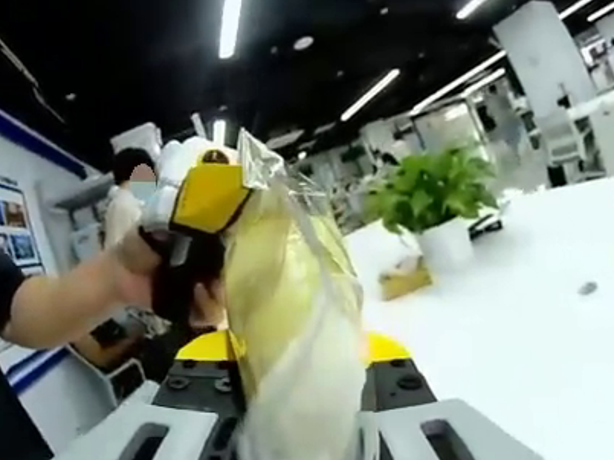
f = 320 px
The point at (538, 130) is how far from the camera? 2.53 m
How far away from the viewer does the potted plant seen at (433, 216) sit? 0.75 m
Give the depth of the point at (550, 138) relative to the camera. 2.43 m
What's the depth of the point at (500, 110) in this frame? 4.45 m
How far does the point at (411, 193) lie from the point of view of this shot? 0.76 m
Depth check: is the point at (373, 127) in front of the point at (465, 176) from the camera's point of view? nope
How far is the point at (286, 17) from where the picture was taken? 2.77 m
